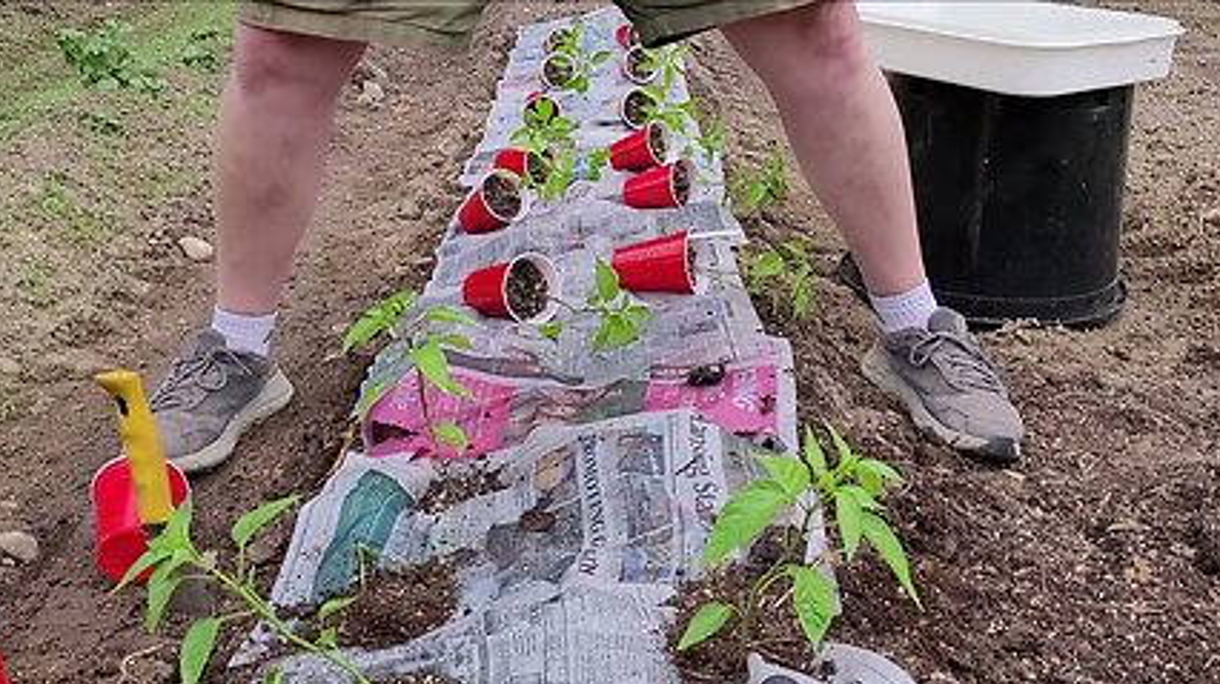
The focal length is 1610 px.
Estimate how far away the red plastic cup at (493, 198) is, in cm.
316.8
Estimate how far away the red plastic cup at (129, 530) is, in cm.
209.6
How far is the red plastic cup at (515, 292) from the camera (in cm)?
266.6
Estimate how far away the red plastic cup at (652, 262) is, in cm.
274.2
